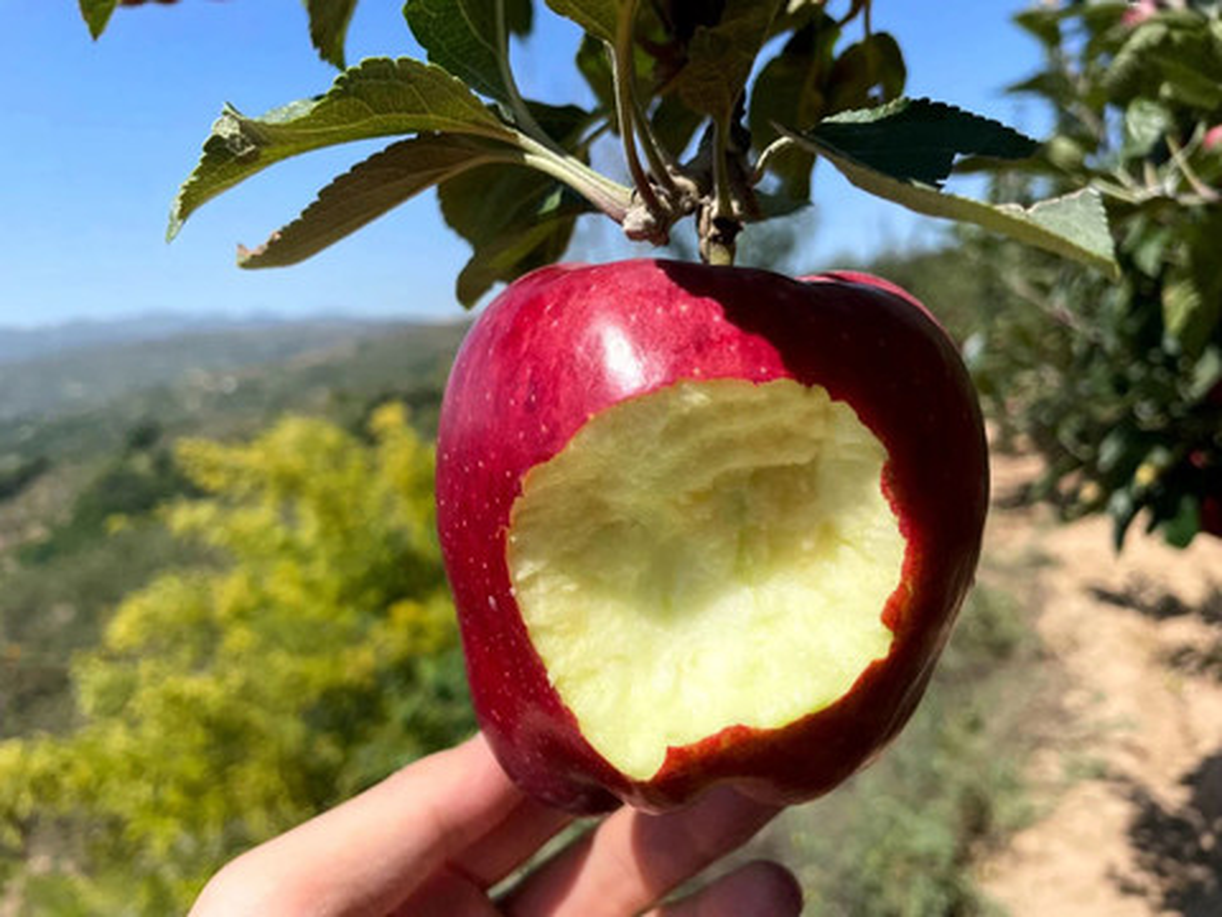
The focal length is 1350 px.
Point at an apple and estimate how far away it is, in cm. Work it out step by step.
Position in the image: (703, 526)
Endpoints: (520, 785), (877, 281)
Size in pixels = sqrt((877 - 520)^2 + (785 - 281)^2) = 618 px
True size: about 9.2 cm
Depth = focal length * true size / size in pixels = 1350 * 9.2 / 618 = 20.1 cm
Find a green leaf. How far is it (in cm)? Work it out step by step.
Position in the image: (337, 123)
Endpoints: (179, 192), (469, 90)
Size in pixels = sqrt((469 - 179)^2 + (192 - 90)^2) = 307 px
True size: about 4.0 cm
Depth = focal length * true size / size in pixels = 1350 * 4.0 / 307 = 17.6 cm
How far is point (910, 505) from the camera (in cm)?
19.5
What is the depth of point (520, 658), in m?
0.21
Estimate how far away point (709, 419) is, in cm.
19.7
